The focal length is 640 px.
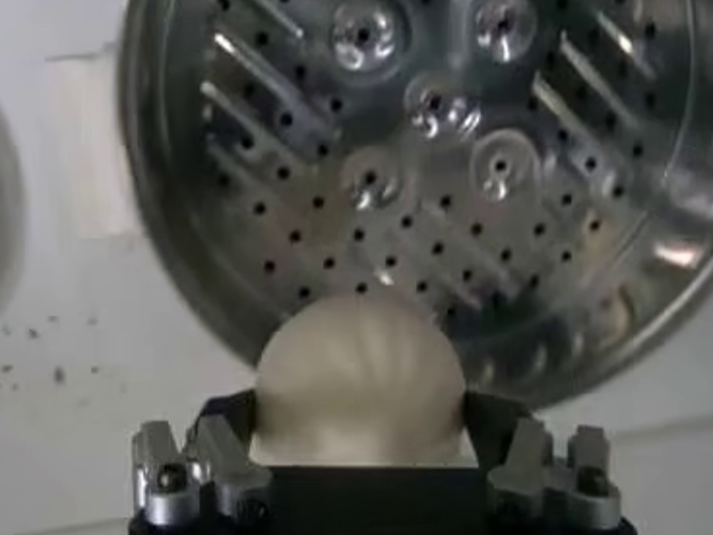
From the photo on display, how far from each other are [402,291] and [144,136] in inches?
6.63

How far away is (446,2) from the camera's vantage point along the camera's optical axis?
32.0 centimetres

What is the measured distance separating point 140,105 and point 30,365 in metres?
0.34

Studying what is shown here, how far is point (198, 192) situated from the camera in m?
0.34

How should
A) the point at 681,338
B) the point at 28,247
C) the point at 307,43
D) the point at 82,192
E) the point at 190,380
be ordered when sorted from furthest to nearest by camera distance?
the point at 681,338 > the point at 190,380 > the point at 28,247 > the point at 307,43 > the point at 82,192

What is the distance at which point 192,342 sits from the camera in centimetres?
52.9

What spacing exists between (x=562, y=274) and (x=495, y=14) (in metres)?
0.14

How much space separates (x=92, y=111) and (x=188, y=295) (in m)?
0.09

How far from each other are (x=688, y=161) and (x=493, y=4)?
5.17 inches

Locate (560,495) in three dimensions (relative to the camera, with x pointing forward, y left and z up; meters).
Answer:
(0.157, -0.049, -0.055)

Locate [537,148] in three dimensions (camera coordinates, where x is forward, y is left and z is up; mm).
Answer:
(349, -97, 64)

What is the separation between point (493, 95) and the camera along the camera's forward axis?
0.34 metres

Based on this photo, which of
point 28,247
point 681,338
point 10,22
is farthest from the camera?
point 681,338

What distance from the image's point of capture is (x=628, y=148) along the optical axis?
13.90 inches

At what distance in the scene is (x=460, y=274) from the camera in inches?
14.54

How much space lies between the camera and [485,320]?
0.36 metres

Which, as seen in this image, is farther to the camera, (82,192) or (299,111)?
(299,111)

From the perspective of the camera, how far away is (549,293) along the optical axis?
0.36 m

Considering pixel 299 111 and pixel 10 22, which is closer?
pixel 299 111

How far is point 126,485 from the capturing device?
0.57 m

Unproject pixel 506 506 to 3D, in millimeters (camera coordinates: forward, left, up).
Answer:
(152, -35, -56)

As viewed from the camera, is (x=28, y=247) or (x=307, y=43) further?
(x=28, y=247)

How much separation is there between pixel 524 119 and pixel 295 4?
13.3 centimetres
